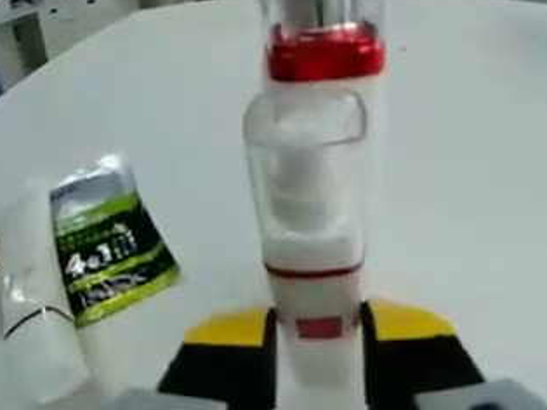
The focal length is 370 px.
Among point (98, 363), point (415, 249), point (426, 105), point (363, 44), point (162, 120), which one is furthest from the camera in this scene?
point (162, 120)

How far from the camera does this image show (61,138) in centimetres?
35.3

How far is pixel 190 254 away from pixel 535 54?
55.2cm

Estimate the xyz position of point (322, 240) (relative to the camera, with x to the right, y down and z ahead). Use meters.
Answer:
(0.012, 0.009, 0.091)

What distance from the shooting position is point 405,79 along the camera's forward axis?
37.3cm

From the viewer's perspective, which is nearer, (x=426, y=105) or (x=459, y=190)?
(x=459, y=190)

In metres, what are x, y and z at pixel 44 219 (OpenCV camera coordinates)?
(-0.156, 0.016, 0.212)

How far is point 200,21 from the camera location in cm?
70.7

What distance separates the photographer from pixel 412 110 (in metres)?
0.316

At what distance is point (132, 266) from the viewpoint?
206 mm

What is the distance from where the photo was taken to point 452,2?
72.1 cm

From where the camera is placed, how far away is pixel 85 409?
0.141m

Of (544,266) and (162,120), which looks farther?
(162,120)

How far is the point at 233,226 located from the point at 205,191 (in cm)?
4.3

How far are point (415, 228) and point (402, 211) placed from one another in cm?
1.7

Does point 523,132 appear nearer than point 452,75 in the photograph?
Yes

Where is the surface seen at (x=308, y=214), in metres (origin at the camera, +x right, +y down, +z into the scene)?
(0.008, 0.002, 0.088)

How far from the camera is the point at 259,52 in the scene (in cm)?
48.5

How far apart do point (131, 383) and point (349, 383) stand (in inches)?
4.00

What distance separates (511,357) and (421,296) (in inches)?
2.28

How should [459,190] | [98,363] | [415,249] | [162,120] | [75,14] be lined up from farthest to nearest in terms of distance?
1. [75,14]
2. [162,120]
3. [459,190]
4. [415,249]
5. [98,363]

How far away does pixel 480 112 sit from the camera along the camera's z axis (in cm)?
30.2

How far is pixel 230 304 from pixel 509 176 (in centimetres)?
21.2
